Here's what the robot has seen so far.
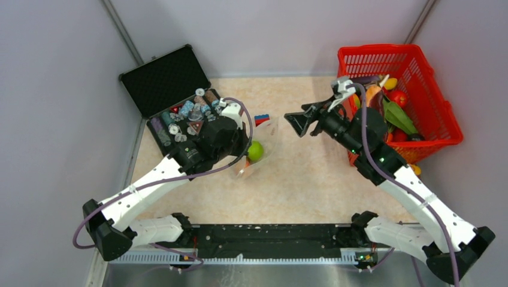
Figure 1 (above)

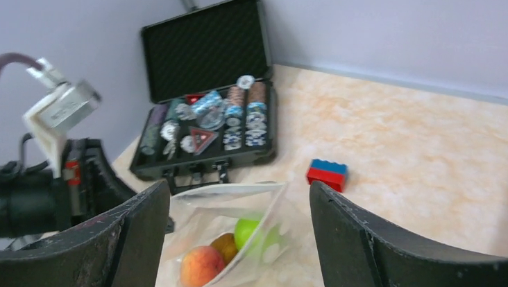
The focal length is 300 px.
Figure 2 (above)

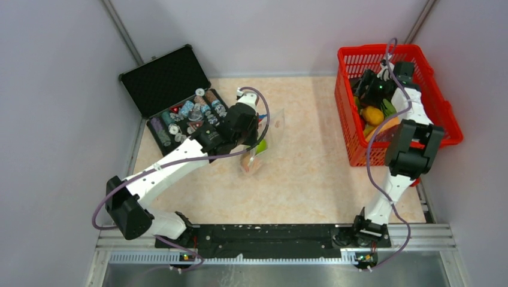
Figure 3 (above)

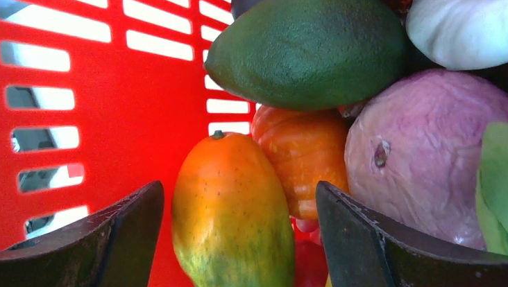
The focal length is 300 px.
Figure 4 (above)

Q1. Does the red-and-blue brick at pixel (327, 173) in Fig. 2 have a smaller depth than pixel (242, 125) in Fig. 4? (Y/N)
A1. N.

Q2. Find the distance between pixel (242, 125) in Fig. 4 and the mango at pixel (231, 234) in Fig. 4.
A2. 9.1 cm.

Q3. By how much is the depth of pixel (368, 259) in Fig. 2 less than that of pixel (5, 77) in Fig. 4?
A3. 2.2 cm.

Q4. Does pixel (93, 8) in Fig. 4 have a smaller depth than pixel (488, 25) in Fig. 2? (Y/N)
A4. Y.

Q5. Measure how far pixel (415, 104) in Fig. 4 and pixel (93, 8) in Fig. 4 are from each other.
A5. 13.7 cm.

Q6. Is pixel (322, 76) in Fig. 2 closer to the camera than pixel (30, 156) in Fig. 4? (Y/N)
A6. N.

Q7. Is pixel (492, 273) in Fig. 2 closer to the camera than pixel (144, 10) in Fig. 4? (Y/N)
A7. Y.

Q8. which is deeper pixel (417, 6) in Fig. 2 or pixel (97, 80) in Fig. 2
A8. Pixel (97, 80) in Fig. 2.

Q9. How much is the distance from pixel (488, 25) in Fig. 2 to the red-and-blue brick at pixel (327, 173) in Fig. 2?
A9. 35.6 cm.

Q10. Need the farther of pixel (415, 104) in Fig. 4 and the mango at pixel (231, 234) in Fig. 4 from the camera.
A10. The mango at pixel (231, 234) in Fig. 4.

